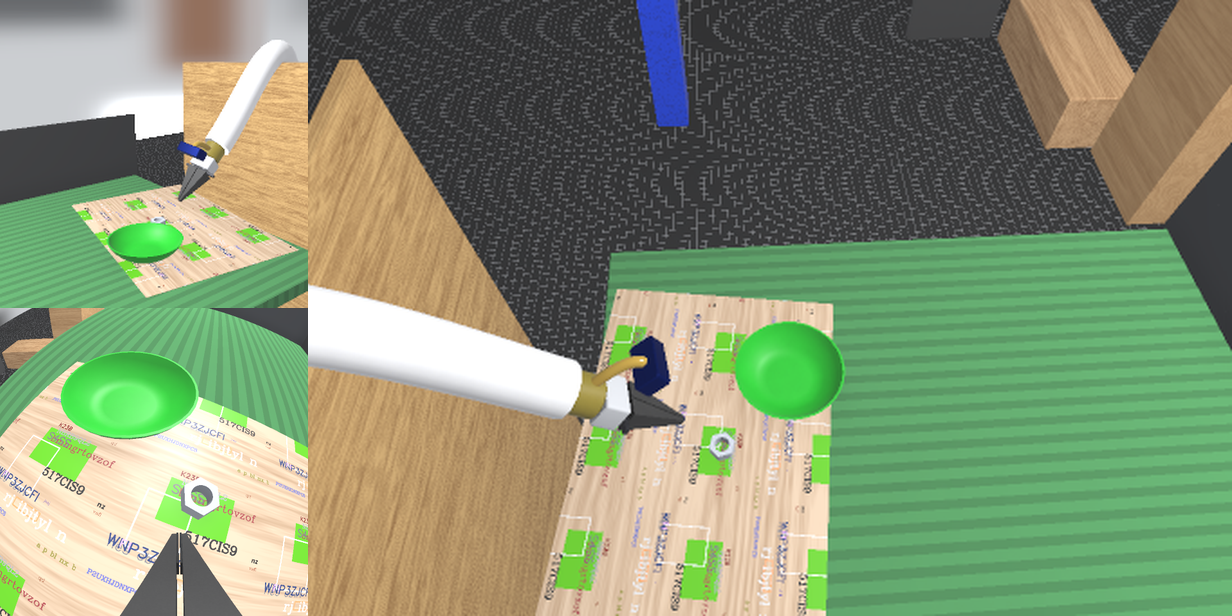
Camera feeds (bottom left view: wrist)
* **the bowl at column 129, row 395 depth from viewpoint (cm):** 24.2
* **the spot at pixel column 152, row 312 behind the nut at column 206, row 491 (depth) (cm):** 28.8
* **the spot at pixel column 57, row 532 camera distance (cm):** 15.4
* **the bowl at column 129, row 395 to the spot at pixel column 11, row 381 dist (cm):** 23.2
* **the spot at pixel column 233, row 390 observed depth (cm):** 28.0
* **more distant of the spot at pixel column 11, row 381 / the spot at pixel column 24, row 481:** spot at pixel column 11, row 381
